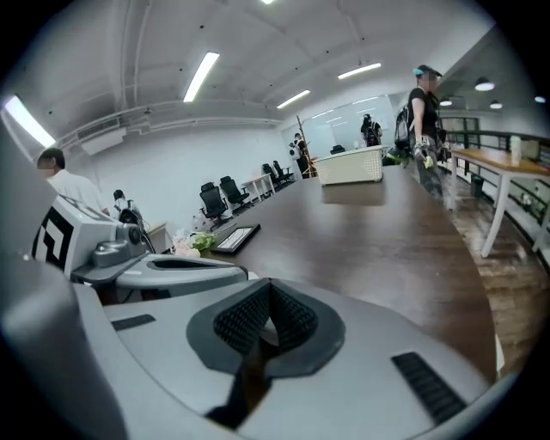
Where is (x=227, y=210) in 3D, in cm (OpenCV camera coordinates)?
(-129.6, -15.3, 352.9)

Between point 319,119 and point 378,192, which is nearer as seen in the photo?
point 378,192

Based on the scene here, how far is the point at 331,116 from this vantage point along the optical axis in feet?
12.155

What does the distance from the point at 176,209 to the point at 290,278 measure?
360.2 cm

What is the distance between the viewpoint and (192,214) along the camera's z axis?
10.189ft

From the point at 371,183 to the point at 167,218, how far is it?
374.3 cm

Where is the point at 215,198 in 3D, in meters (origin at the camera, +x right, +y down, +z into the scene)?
(-1.470, -0.442, 3.106)

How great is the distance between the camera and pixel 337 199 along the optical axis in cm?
45.6

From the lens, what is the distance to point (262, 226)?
1.498 feet

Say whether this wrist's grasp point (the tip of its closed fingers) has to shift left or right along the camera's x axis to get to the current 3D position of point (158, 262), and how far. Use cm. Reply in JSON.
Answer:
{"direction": "left", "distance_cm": 10.7}

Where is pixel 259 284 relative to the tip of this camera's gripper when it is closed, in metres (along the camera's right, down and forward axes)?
(-0.004, 0.001, -0.011)

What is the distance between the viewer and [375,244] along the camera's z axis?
0.207m

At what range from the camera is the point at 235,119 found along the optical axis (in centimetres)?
348.3

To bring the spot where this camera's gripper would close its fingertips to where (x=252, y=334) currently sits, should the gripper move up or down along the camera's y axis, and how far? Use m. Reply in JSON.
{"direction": "down", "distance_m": 0.032}

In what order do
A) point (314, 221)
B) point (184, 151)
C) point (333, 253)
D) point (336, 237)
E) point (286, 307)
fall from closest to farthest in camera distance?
point (286, 307), point (333, 253), point (336, 237), point (314, 221), point (184, 151)

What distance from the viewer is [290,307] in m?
0.074

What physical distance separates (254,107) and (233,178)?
2935mm

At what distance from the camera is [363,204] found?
360 millimetres

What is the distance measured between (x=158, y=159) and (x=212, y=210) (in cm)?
196.5

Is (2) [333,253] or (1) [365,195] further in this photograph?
(1) [365,195]

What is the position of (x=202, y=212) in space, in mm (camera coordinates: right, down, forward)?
(-1858, -97, 3150)

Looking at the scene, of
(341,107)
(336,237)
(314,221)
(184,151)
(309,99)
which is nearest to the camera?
(336,237)

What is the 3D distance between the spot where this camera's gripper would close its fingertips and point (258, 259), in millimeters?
197

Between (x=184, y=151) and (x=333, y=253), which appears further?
(x=184, y=151)

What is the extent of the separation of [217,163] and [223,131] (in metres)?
1.172

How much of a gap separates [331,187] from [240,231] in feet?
1.580

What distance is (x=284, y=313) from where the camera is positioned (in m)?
0.079
